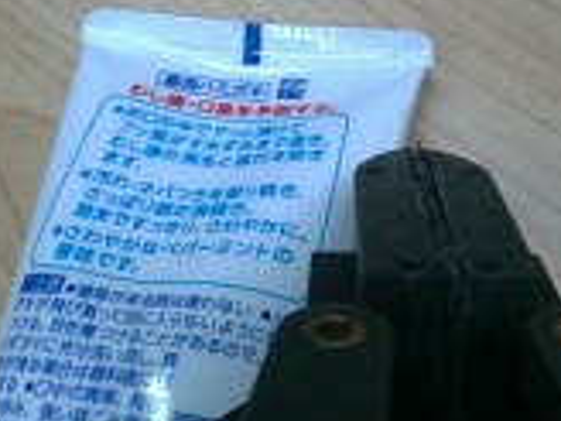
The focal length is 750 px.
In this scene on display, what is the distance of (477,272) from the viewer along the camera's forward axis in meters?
0.076

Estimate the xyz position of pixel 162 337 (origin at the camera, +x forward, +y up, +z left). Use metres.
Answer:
(0.110, -0.018, 0.017)

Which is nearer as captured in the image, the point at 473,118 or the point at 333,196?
the point at 333,196

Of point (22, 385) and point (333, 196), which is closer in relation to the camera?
point (333, 196)

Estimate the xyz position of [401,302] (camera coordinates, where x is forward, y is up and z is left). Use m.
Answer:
(0.078, -0.010, -0.013)

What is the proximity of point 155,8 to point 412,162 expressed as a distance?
0.067m

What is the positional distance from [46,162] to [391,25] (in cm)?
6.6

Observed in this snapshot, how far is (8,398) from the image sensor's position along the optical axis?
0.121 m

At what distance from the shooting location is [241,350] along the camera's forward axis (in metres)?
0.095

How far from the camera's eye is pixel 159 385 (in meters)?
0.096

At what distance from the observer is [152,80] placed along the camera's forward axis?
0.134m

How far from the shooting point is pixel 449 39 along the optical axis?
0.414 feet

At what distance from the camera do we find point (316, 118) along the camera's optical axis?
0.349 ft

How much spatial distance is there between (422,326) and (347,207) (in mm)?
25

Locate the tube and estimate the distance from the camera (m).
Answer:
(193, 251), 0.122 m

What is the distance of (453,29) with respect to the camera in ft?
0.416
